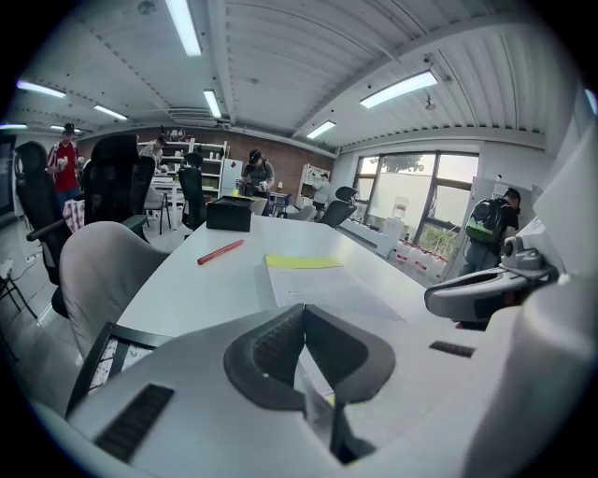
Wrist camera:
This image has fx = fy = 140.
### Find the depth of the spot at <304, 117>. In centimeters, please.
About 288.0cm.

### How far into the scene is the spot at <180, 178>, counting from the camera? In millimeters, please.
About 1207mm.

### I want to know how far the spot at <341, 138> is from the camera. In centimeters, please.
About 372.9cm.

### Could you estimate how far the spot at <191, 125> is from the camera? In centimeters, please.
About 270.0cm.

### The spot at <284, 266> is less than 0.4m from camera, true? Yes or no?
Yes.

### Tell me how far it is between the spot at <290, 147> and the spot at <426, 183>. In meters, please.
About 3.971m.

